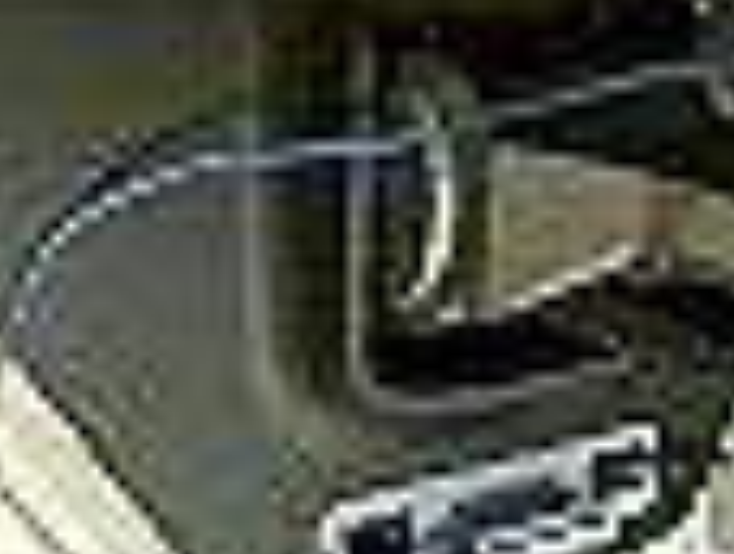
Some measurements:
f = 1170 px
### How far does the surface at (6, 32) lie from the point of view of this shot? A rough figure will do. Write numbers in words.
Forty-eight centimetres.

### How far does the surface at (650, 405) lie from the point of view of this shot? A rough figure will do. Write numbers in words.
Sixty-seven centimetres.

### How far does the surface at (341, 367) lie from the point of view of this shot? A rough figure will do. Write numbers in words.
Fifty-five centimetres.

### How far does the surface at (57, 457) lie from the point of view of this shot? A rough figure will do. Write numbers in words.
Fifty-four centimetres.

### How far does the surface at (663, 212) lie from the point of view of this shot? A rough figure will do. Write numbers in words.
Forty-one centimetres.

### How far does the surface at (354, 19) lie from the point of view of this shot? A rough figure will do. Write numbers in words.
Fifty centimetres.

